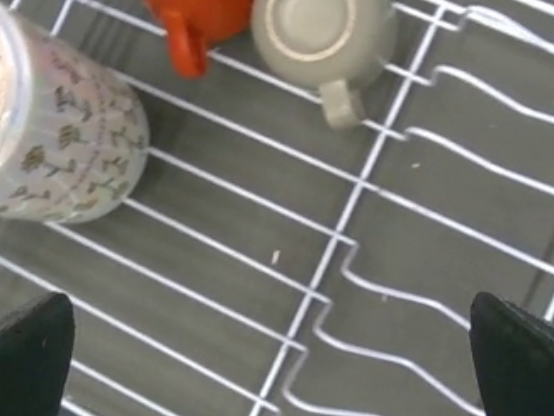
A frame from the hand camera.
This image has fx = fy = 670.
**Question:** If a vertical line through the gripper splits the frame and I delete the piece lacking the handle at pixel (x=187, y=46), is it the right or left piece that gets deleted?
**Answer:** Right.

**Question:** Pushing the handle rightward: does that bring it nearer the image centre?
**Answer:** Yes.

